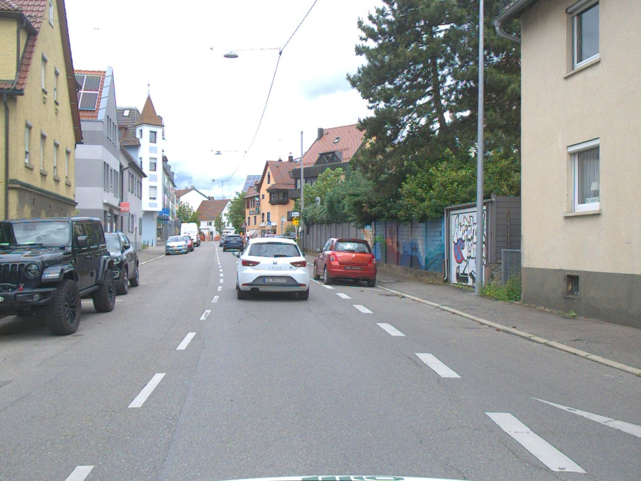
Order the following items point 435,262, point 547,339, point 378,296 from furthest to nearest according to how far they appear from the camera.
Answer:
1. point 435,262
2. point 378,296
3. point 547,339

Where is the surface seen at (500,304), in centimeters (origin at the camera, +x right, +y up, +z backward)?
(426, -145, -1536)

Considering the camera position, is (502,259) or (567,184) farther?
(502,259)

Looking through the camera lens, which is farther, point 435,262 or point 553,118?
point 435,262

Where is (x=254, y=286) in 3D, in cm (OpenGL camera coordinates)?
(-148, -98, -1455)

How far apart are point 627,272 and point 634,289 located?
1.23ft

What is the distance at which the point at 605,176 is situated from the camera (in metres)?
12.6

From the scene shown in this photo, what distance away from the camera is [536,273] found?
15104mm

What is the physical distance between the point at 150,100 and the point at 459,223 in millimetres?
60720

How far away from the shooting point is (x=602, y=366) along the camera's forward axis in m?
8.46

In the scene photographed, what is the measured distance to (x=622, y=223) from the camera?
12066mm

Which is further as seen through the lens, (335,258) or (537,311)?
(335,258)

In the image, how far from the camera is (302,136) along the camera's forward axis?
172ft

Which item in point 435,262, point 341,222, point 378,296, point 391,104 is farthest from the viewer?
point 341,222

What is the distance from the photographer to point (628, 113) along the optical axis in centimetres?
1190

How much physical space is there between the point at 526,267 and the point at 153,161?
2499 inches

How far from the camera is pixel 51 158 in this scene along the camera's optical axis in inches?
1039

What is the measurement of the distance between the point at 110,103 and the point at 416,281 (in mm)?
28327

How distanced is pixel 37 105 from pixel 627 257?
2109cm

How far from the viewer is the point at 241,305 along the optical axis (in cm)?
1426

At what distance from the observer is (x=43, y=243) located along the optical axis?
13253 mm

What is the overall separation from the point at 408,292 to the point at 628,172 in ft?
25.8

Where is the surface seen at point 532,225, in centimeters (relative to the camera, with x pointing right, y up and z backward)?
(504, 34, -1539)
